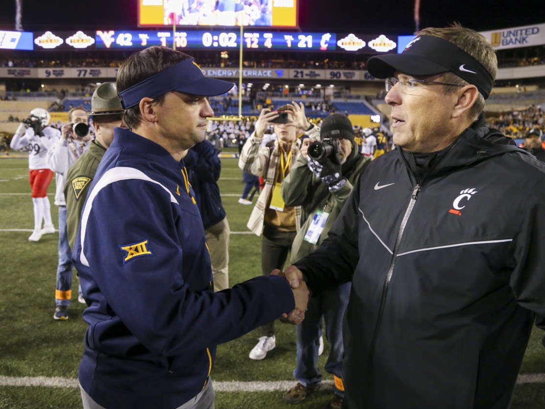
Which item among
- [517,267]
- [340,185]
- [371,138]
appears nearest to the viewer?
[517,267]

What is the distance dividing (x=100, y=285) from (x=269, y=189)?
2.72 meters

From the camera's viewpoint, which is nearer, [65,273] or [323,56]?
[65,273]

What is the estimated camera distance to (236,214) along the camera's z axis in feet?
31.5

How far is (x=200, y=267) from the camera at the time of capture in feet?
5.22

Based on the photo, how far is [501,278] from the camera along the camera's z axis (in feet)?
4.58

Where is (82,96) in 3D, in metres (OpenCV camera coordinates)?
(-20.79, -11.79, 49.28)

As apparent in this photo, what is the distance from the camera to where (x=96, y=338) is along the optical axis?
1547 millimetres

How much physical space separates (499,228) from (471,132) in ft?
1.19

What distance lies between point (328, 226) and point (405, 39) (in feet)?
174

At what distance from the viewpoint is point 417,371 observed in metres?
1.47

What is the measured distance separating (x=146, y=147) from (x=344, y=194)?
162 cm

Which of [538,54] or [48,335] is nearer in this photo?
[48,335]

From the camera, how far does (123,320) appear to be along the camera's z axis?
53.3 inches

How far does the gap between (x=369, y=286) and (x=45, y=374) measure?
2.97 metres

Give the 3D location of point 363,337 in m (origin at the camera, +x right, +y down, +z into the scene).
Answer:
(0.33, 0.48, 1.62)

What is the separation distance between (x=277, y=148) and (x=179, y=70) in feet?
8.18

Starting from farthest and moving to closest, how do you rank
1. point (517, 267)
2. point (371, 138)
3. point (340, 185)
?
point (371, 138) → point (340, 185) → point (517, 267)

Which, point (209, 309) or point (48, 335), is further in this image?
point (48, 335)

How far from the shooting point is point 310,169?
3.21 meters

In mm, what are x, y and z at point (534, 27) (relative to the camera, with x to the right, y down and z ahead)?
(26052, -17543, 45005)

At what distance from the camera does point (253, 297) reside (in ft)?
4.89

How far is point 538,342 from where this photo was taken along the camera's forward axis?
414cm
